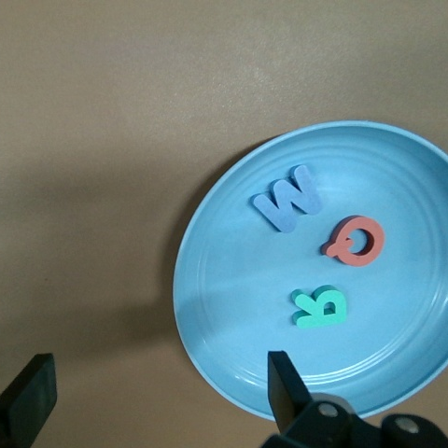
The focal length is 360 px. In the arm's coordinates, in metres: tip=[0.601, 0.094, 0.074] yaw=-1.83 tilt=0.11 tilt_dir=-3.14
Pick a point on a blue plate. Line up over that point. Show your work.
Blue plate: pixel (407, 372)
Where the gripper would land: (164, 290)
Error right in the image: about 0.164 m
Error up in the image: about -0.059 m
Image right, in the arm's axes = (cos(yaw), sin(yaw)) = (cos(-1.83), sin(-1.83)) = (-0.256, -0.967)
Image up, in the arm's axes = (-sin(yaw), cos(yaw)) = (0.967, -0.256)
Move = error right * image right + error up * image up = 0.164 * (-0.256, -0.967) + (-0.059) * (0.967, -0.256) = (-0.099, -0.143) m
Target = tip + move = (0.601, 0.094) + (-0.099, -0.143) = (0.502, -0.049) m
Length of the move = sqrt((-0.099)^2 + (-0.143)^2) = 0.174 m
Lined up before moving (within 0.02 m)? 0.174 >= 0.02, so no
